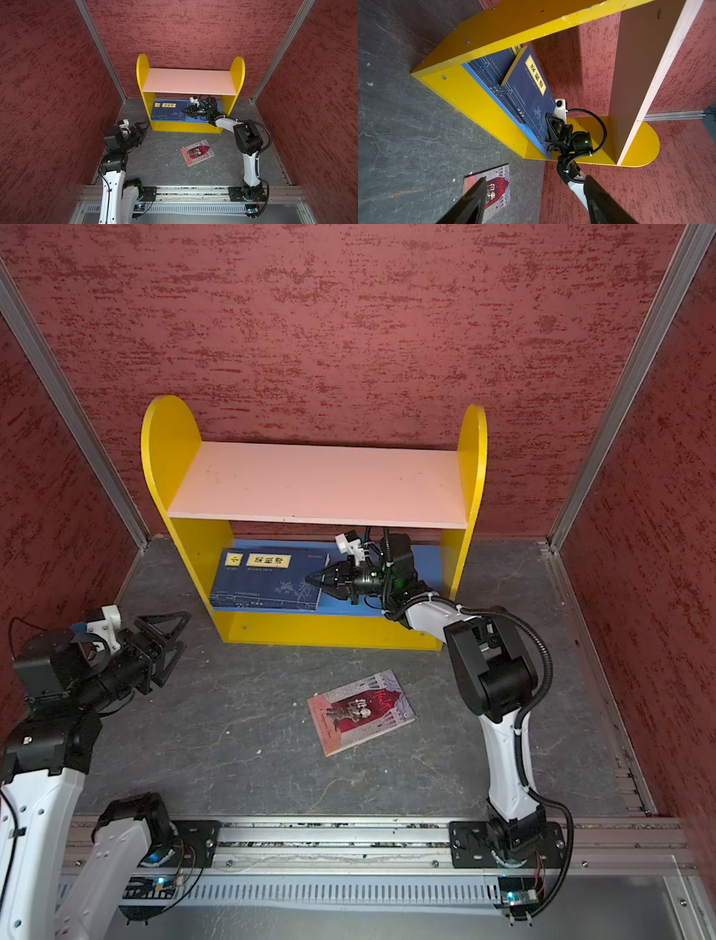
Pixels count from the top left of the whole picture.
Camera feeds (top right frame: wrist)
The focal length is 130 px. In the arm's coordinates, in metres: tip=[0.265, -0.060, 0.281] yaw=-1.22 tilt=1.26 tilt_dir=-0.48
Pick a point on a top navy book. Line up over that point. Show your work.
Top navy book: at (528, 83)
Spot straight below the gripper: (375, 163)
Gap right in the picture ≈ 0.131 m
Gap up in the picture ≈ 0.146 m
Picture right, in the arm's axes = (cos(yaw), sin(yaw)) = (cos(-1.22), sin(-1.22)) = (0.344, -0.939)
Picture up, in the arm's axes = (-sin(yaw), cos(yaw)) = (0.939, 0.344)
Move = gap right * picture right + gap up * picture up = 0.131 * (0.344, -0.939) + 0.146 * (0.939, 0.344) = (0.182, -0.073) m
New position = tip + move = (0.265, -0.060) + (0.182, -0.073) = (0.447, -0.133) m
Distance to move = sqrt(0.182^2 + (-0.073)^2) = 0.196 m
Lined up to begin with (within 0.02 m)? 0.196 >= 0.02, so no
